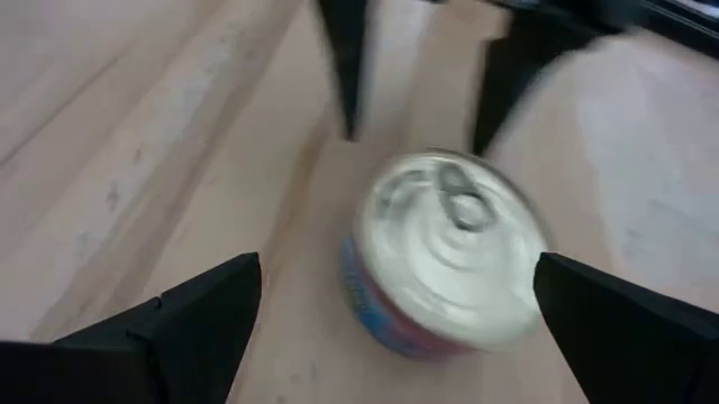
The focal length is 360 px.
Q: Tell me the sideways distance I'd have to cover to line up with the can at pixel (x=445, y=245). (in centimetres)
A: 2.0 cm to the right
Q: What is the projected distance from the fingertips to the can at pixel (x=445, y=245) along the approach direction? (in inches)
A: ~1.0 in
